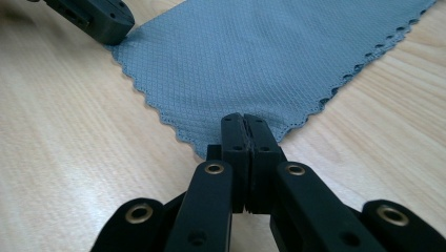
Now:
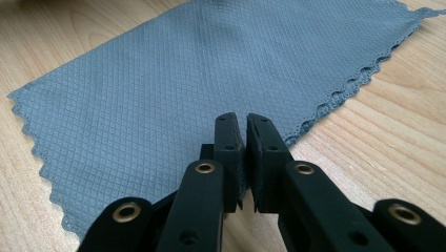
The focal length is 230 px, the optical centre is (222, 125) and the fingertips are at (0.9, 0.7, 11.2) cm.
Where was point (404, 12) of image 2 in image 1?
out of view
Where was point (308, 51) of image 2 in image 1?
[348, 16]
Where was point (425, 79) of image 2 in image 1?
[443, 39]
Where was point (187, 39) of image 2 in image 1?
[246, 4]
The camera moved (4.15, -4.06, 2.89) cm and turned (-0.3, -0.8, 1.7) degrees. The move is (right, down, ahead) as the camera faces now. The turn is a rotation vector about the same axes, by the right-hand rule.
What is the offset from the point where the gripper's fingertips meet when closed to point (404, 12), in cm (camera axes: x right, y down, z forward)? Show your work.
Match in image 1: out of view, so can't triangulate
Depth ~ 16.5 cm
Right of the camera ~ 13.2 cm
Down from the camera ~ -8.2 cm
From the fingertips = (right, down, depth) - fingertips = (13.2, -8.2, 16.5) - (0.9, 0.7, 11.2) = (12.3, -8.9, 5.3) cm
Between the fingers? no
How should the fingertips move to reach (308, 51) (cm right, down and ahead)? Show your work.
Match in image 1: (348, 16)
Lens distortion: small
Corrected for the turn = (348, 16) rotated by (0.3, 0.8, -1.7) degrees = (349, 10)
Shift in x = 349 - 308 = 41 px
Pixels from centre = 349 - 222 = 127 px
Depth = (focal length * move right - pixels from centre * move ahead) / shift = (230 * 4.15 - 127 * 2.89) / 41 = (954.5 - 367.03) / 41 = 587.47 / 41 = 14.3 cm
Right of the camera = (x - centre x) * depth / focal length = (308 - 222) * 14.3 / 230 = 5.3 cm
Down from the camera = (y - centre y) * depth / focal length = (51 - 125) * 14.3 / 230 = -4.6 cm
From the fingertips = (right, down, depth) - fingertips = (5.3, -4.6, 14.3) - (0.9, 0.7, 11.2) = (4.4, -5.3, 3.1) cm
Between the fingers? no
